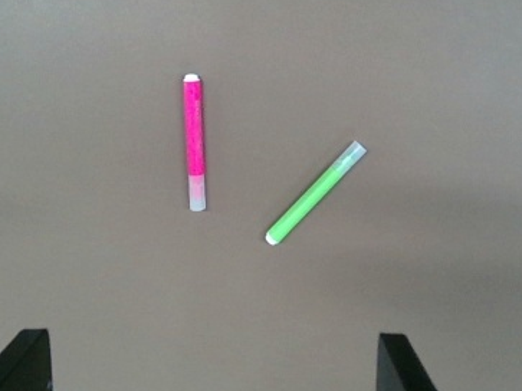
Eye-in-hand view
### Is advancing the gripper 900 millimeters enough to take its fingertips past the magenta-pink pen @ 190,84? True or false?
true

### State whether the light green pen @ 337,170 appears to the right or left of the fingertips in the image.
right

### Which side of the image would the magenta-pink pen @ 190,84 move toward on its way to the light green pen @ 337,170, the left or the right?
right

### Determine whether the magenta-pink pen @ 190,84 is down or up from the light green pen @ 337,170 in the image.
up

